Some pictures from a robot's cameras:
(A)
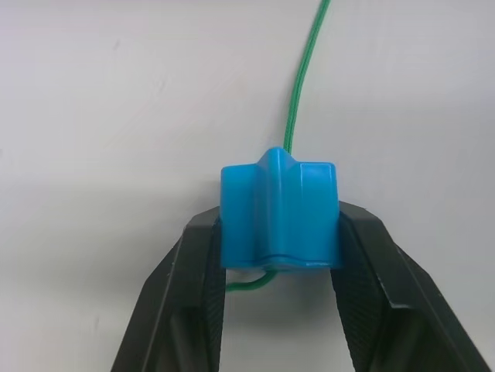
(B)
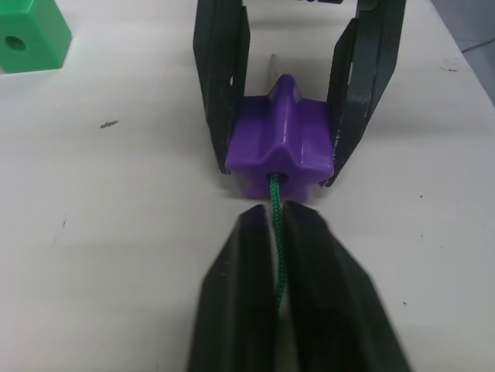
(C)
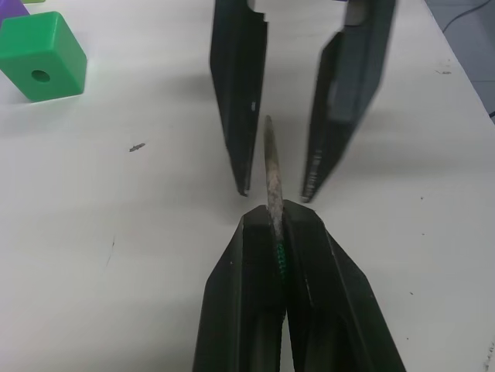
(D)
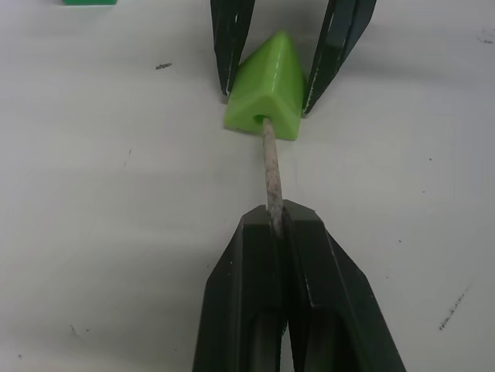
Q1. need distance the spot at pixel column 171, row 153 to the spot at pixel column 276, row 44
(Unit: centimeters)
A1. 6.0

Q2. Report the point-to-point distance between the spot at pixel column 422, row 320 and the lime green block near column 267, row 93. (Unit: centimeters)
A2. 9.4

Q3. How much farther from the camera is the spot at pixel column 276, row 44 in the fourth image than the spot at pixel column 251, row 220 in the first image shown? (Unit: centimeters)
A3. 3.9

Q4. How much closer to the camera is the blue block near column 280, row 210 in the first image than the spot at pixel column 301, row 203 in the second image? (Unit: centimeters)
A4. 3.1

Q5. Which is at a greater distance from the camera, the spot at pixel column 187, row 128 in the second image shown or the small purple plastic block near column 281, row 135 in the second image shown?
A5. spot at pixel column 187, row 128 in the second image shown

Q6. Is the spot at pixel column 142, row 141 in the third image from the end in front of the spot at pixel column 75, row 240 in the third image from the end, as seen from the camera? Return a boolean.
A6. false

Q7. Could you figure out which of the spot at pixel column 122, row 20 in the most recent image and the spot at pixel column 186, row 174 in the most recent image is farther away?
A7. spot at pixel column 122, row 20 in the most recent image

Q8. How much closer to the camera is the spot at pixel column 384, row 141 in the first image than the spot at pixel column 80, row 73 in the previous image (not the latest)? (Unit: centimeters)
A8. 5.0

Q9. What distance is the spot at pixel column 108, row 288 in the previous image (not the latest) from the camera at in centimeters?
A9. 10.9

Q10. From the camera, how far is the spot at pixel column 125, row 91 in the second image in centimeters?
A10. 13.9

